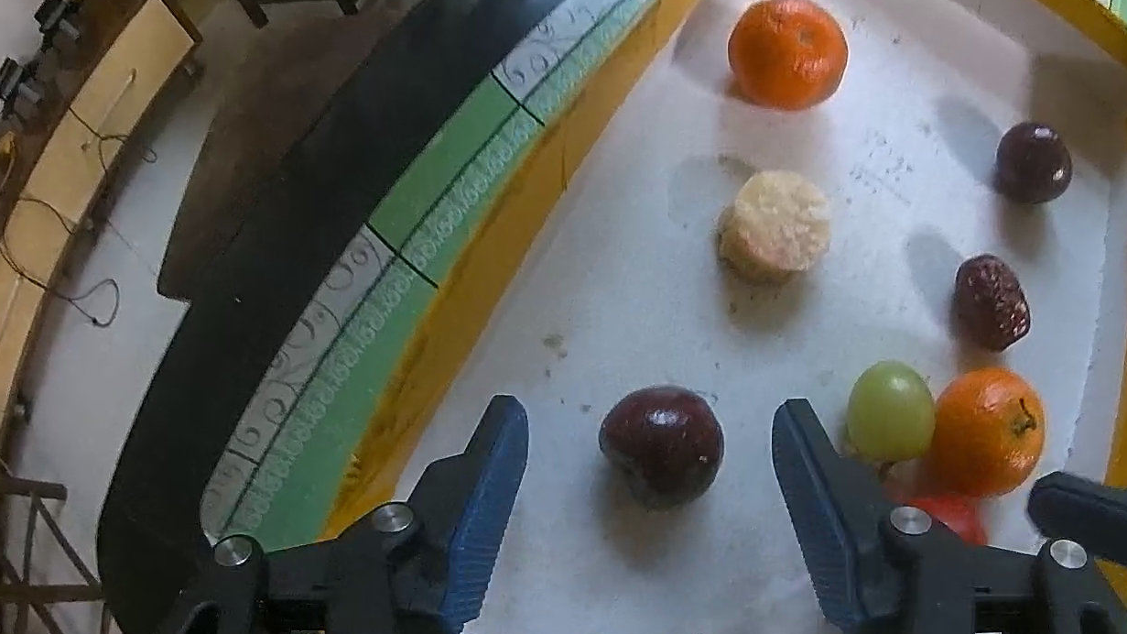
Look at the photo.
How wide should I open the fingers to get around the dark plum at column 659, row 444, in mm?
26

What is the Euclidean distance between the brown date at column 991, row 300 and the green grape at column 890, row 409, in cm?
5.0

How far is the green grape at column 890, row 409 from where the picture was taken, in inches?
5.1

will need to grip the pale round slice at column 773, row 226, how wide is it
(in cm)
2.8

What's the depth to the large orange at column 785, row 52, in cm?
14.8

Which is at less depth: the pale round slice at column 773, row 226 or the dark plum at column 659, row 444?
dark plum

